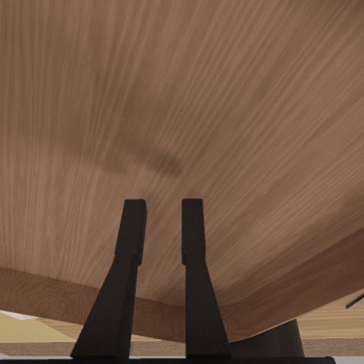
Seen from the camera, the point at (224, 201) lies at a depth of 14 centimeters.
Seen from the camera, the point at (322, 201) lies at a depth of 13 centimeters.
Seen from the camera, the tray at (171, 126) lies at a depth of 11 centimeters.
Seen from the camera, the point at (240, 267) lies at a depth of 19 centimeters.
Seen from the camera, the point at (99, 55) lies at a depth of 9 centimeters.
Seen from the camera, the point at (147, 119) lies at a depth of 11 centimeters.
